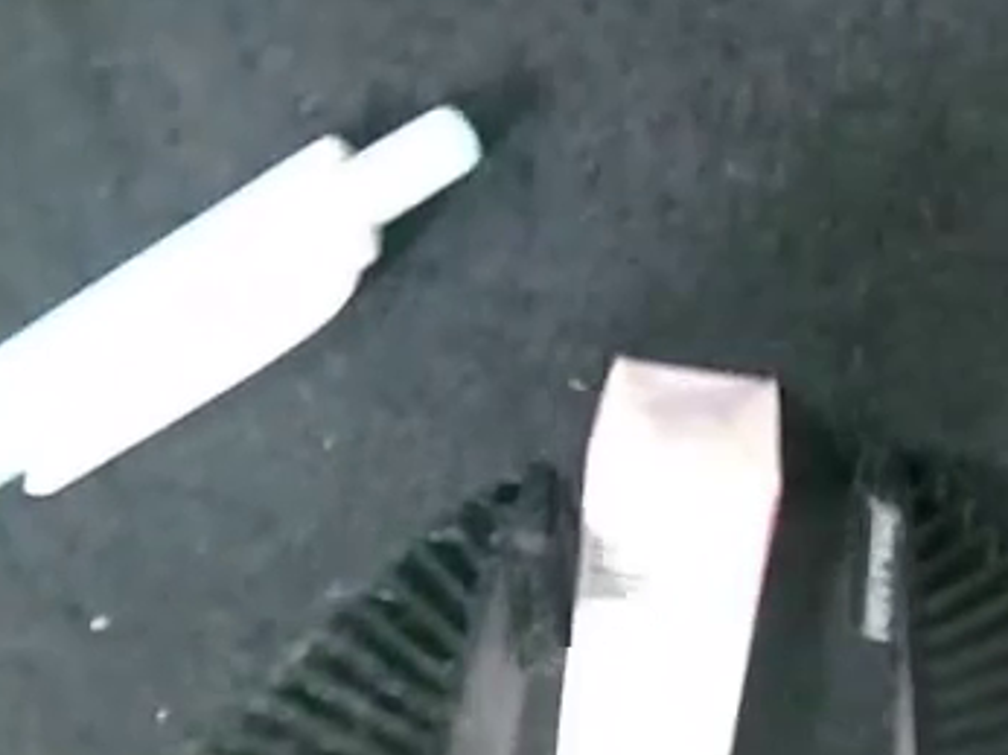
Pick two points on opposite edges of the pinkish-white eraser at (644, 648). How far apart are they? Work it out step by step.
Actual span: about 1.7 cm
Edge pixels: (573, 638), (746, 664)
Span in the image = sqrt((746 - 573)^2 + (664 - 638)^2) = 175 px
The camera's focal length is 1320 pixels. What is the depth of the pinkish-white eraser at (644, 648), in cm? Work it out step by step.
Depth = focal length * actual span / span in the image = 1320 * 1.7 / 175 = 12.8 cm
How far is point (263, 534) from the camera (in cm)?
13.7
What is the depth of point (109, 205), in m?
0.120
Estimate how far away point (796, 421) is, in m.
0.127
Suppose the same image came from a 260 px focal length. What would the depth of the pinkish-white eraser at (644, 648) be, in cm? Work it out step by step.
Depth = focal length * actual span / span in the image = 260 * 1.7 / 175 = 2.5 cm
